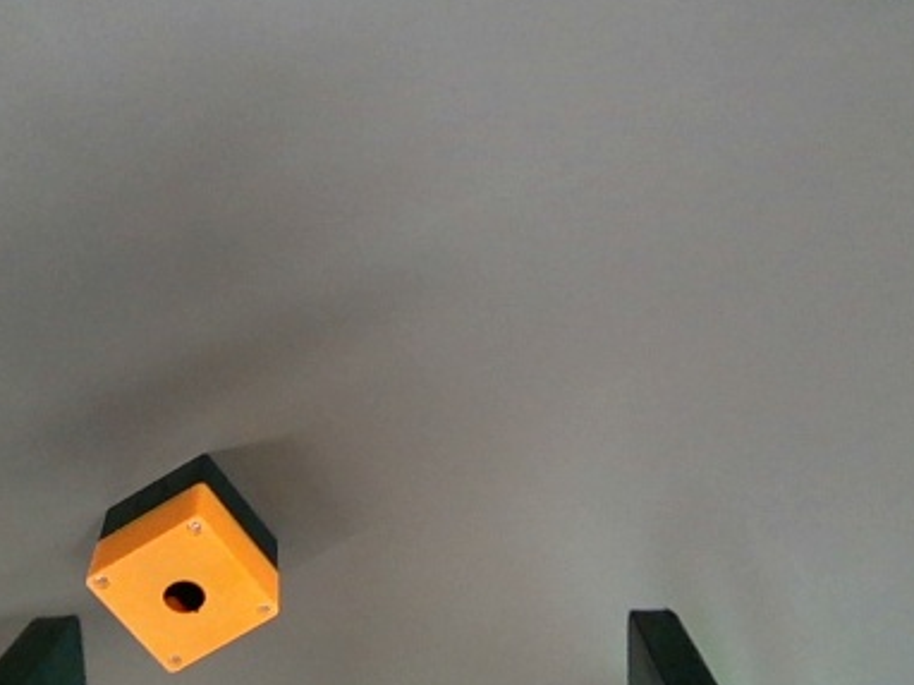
* **width across the orange box:** 8.9 cm
* **sensor-to-orange box distance:** 47.9 cm
